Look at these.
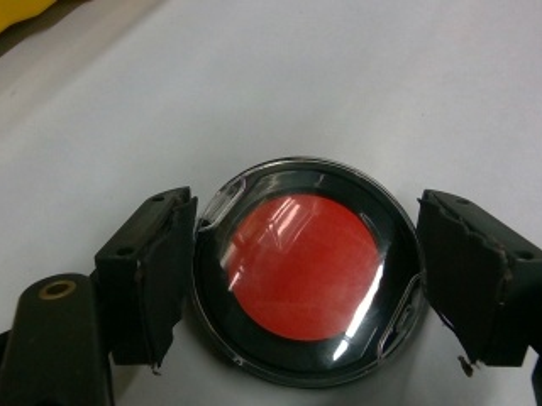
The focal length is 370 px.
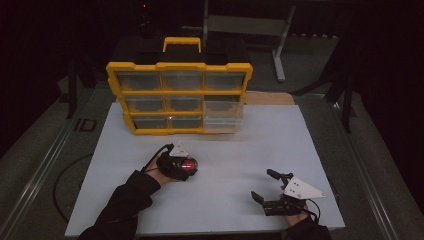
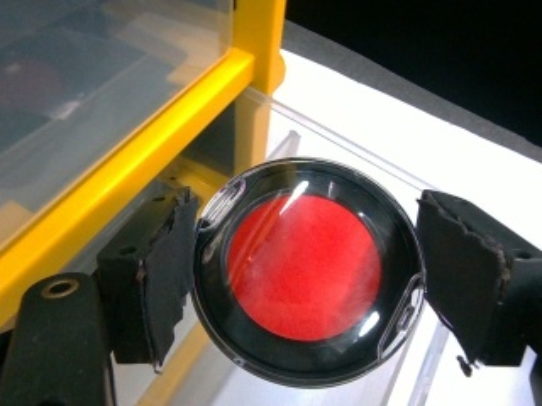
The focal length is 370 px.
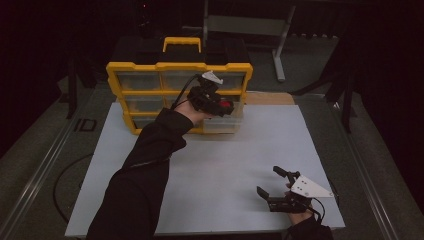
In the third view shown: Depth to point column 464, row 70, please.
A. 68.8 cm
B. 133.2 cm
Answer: B
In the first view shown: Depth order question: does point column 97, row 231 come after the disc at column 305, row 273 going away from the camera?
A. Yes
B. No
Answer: A
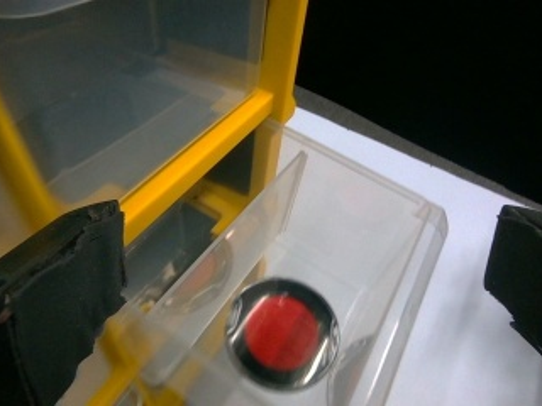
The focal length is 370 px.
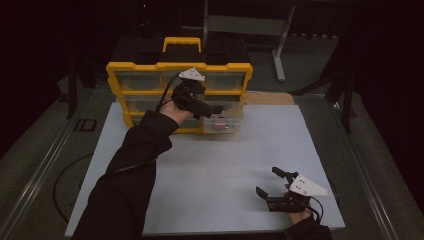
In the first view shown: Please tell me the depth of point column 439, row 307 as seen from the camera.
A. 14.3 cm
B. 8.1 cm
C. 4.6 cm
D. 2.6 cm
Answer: B
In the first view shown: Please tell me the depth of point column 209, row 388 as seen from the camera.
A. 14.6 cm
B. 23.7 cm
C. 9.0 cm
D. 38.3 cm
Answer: C
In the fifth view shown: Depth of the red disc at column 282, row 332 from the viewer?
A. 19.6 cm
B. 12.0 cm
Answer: A
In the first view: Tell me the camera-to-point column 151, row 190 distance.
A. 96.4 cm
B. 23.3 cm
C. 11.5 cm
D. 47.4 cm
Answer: C
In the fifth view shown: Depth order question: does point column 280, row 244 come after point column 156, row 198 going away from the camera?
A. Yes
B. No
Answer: A
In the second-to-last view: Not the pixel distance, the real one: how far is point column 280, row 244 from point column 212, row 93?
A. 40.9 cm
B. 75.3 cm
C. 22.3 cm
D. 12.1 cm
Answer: D
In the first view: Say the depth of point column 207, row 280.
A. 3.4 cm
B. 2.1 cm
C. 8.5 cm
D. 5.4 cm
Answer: C
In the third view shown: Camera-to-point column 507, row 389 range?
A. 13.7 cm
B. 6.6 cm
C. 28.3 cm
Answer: C
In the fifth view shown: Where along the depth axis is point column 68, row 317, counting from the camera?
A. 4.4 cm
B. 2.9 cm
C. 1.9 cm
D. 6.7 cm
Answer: D
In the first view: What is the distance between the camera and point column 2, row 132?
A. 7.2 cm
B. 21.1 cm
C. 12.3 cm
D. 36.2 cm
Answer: C
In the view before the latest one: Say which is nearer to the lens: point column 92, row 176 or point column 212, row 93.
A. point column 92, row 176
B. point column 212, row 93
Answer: A
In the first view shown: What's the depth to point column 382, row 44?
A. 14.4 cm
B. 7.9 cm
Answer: A
